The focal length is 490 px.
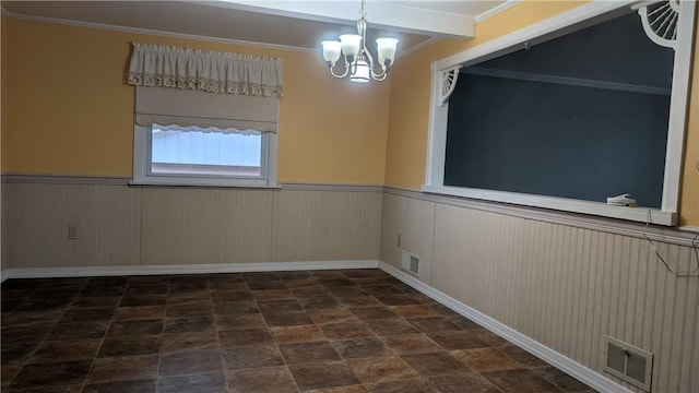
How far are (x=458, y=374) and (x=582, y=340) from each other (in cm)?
74

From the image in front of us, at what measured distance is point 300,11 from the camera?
3.42 meters

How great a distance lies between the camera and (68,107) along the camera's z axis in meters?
4.52

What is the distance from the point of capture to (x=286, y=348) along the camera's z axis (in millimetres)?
3094

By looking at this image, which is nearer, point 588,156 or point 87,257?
point 87,257

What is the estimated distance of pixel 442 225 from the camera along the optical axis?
168 inches

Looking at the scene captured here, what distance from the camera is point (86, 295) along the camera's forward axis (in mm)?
4035

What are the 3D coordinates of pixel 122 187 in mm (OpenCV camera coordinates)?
(-2167, -89, 4695)

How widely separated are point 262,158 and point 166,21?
159cm

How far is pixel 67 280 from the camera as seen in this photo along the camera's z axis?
4484 mm

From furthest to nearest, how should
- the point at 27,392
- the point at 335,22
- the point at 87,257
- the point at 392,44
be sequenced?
1. the point at 87,257
2. the point at 335,22
3. the point at 392,44
4. the point at 27,392

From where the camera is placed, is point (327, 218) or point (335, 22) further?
point (327, 218)

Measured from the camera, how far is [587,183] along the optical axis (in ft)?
19.4

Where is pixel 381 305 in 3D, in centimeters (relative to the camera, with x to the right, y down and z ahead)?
(27, 91, 412)

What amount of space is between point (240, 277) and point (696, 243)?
3789 mm

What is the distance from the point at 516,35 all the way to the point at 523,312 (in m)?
1.88

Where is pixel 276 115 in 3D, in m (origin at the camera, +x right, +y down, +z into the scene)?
(-0.75, -0.84, 5.07)

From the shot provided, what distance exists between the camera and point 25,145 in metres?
4.44

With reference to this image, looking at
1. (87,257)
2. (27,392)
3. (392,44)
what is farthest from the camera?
(87,257)

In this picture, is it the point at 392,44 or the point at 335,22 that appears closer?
the point at 392,44

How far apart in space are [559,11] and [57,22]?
418cm

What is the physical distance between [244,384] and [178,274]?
8.38 feet

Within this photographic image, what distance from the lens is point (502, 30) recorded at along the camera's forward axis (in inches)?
139
